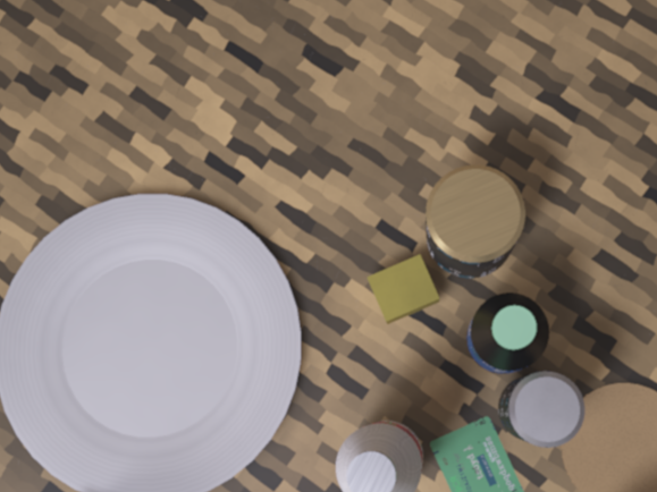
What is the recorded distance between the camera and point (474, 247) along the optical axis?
0.788 m

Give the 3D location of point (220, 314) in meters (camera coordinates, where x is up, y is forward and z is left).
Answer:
(-0.058, 0.906, 0.091)

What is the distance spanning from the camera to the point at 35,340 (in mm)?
912

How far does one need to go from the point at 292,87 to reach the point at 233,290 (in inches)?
7.26

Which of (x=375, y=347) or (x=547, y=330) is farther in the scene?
(x=375, y=347)

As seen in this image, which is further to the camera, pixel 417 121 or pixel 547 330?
pixel 417 121

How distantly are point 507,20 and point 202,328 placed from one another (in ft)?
1.221

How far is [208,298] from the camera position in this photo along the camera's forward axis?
0.909m

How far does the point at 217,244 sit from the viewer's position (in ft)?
2.979

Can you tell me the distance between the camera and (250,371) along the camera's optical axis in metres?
0.892

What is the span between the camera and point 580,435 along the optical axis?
2.832 feet

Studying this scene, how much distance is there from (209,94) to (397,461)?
0.393m

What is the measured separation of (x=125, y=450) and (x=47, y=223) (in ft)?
0.683

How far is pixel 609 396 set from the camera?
2.840ft

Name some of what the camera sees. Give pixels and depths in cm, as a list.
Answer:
- can (541, 409): 74.3 cm
- card (481, 475): 86.9 cm
- bottle (380, 466): 65.2 cm

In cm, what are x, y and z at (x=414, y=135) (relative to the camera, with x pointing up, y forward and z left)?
(9.5, 91.7, -7.4)

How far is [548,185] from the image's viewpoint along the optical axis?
0.900 metres
